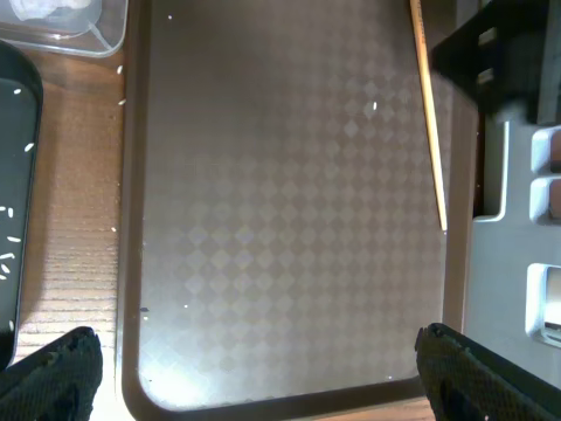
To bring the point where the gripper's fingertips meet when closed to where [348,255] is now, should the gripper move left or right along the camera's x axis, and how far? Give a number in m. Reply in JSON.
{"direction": "right", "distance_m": 0.063}

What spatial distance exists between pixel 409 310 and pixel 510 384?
11.65 inches

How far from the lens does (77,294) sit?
0.238 m

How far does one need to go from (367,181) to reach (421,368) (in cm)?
23.9

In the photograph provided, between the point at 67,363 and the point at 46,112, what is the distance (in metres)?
0.206

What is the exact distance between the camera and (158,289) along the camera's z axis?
258mm

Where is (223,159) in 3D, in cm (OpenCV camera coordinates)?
(-4.2, -3.7, 27.5)

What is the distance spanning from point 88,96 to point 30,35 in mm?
47

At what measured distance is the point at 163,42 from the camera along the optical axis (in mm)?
256

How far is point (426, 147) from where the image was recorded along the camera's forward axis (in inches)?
13.69

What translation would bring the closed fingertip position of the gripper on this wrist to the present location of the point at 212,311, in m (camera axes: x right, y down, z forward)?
(-0.043, 0.040, 0.180)

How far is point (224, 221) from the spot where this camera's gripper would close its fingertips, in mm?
187

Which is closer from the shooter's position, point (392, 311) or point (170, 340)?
point (170, 340)

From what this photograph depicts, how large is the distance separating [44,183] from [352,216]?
228 mm

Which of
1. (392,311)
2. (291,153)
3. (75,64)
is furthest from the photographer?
(392,311)

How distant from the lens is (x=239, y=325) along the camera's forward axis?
0.928ft

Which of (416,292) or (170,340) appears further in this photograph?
(416,292)

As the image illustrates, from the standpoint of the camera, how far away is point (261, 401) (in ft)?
0.957

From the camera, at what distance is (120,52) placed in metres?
0.245

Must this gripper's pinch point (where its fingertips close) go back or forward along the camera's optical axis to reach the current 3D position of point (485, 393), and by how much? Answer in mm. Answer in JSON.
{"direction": "back", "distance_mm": 22}

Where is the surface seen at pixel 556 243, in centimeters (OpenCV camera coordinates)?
(21.2, 2.6, 30.4)

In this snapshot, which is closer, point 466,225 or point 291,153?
point 291,153

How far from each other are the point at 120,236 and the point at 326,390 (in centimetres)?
20.6

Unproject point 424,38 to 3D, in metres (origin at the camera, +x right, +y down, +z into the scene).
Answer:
(0.127, -0.153, 0.344)

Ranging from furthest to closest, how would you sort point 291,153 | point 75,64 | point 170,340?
point 291,153, point 170,340, point 75,64

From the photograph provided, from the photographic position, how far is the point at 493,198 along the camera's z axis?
1.151 feet

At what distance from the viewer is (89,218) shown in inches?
9.45
